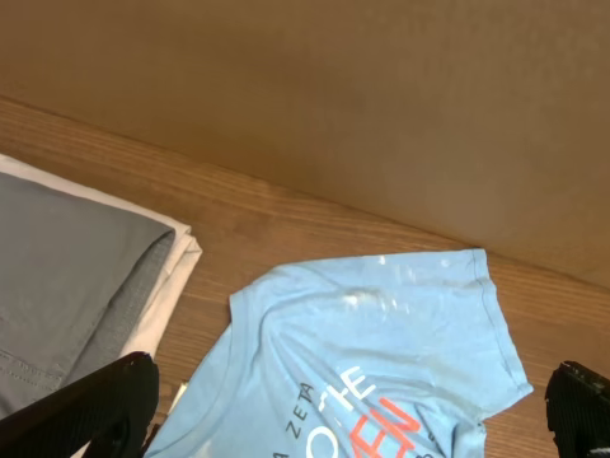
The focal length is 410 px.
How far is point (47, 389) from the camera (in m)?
0.31
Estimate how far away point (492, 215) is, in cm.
48.3
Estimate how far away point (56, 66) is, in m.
0.41
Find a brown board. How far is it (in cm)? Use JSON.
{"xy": [534, 126], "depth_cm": 34.9}
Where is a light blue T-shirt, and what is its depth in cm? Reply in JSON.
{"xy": [361, 367], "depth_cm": 44.7}
